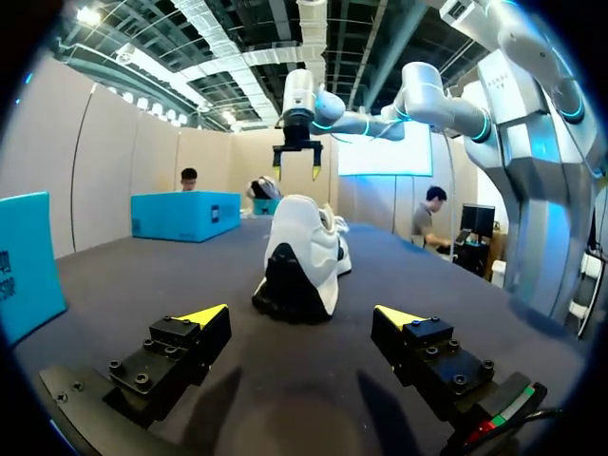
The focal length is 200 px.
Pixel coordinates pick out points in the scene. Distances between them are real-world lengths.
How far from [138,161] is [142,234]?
68.30 inches

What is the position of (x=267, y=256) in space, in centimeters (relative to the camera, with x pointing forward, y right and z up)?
(19.3, -3.4, -2.3)

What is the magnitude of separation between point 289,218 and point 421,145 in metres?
1.88

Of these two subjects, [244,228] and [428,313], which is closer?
[428,313]

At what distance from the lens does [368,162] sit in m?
1.88

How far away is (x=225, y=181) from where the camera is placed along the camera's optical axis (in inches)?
104.68

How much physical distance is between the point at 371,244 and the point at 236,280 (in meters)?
0.42

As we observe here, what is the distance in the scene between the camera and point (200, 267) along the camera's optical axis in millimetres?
323

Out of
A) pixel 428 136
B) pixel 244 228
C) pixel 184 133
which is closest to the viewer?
pixel 244 228

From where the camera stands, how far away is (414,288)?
0.27 meters

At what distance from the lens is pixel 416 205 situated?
2030 mm

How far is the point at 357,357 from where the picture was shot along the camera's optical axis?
0.14 meters

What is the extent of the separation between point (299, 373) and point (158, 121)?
269.1 centimetres

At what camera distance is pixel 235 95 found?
4540mm

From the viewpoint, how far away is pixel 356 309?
0.710 ft

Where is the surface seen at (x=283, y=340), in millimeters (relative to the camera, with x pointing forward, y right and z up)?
(159, -17, -95)

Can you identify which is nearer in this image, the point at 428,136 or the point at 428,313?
the point at 428,313

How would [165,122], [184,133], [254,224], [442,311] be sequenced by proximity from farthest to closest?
[184,133], [165,122], [254,224], [442,311]

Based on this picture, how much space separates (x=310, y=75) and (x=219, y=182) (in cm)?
244.6

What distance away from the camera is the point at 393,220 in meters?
2.18

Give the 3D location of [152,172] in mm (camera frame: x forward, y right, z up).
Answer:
(1765, -1723, 695)

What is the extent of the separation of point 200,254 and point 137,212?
34.0 centimetres

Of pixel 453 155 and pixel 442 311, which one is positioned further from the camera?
pixel 453 155
